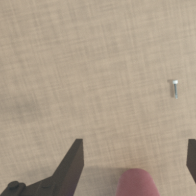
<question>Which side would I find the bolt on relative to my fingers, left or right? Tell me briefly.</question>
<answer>Measured against the claw, the bolt lies right.</answer>
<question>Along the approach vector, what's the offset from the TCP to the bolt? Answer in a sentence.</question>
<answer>The bolt lies ahead of the gripper tips, along the gripper axis, by 92 millimetres.</answer>
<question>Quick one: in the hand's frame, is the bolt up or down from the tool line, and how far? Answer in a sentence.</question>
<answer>In end-effector coordinates, the vertical delta from the gripper's pointing axis to the bolt is 31 millimetres up.</answer>
